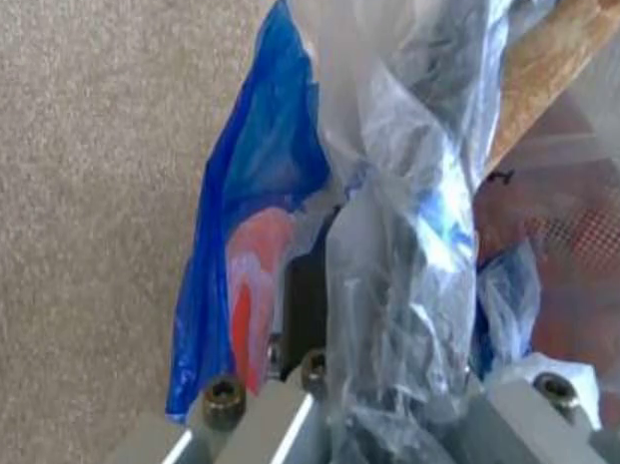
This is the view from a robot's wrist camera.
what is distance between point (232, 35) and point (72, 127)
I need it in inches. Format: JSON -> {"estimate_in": 5.2}
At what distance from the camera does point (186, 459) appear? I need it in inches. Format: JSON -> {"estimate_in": 3.2}
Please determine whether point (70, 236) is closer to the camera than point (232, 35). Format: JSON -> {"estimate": true}
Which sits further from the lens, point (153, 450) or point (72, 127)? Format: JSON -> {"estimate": "point (72, 127)"}
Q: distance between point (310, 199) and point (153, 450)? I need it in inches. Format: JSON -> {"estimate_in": 3.2}
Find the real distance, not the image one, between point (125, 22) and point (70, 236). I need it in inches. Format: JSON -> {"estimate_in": 4.9}
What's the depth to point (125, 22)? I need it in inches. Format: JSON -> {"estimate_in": 14.0}
